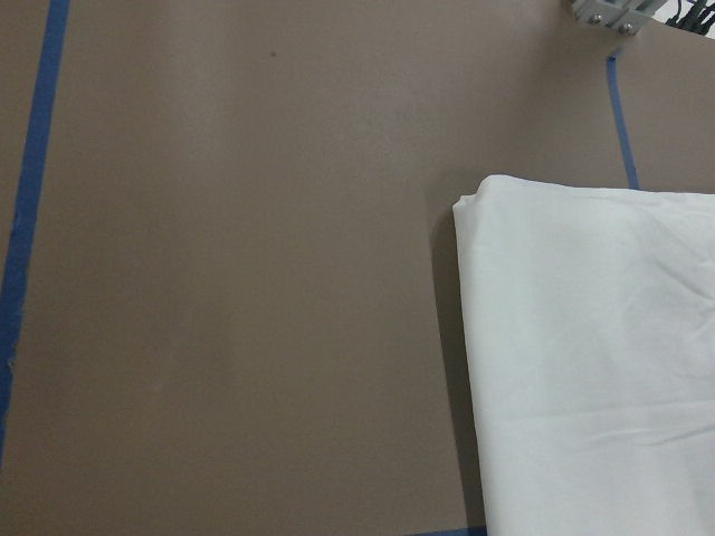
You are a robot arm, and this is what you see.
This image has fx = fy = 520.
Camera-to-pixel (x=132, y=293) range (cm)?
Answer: 25.5 cm
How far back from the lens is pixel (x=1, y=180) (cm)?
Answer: 25.1 cm
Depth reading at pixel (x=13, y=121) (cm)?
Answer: 26.1 cm
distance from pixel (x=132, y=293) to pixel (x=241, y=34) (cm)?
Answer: 17.4 cm
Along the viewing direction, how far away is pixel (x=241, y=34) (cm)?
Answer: 32.0 cm
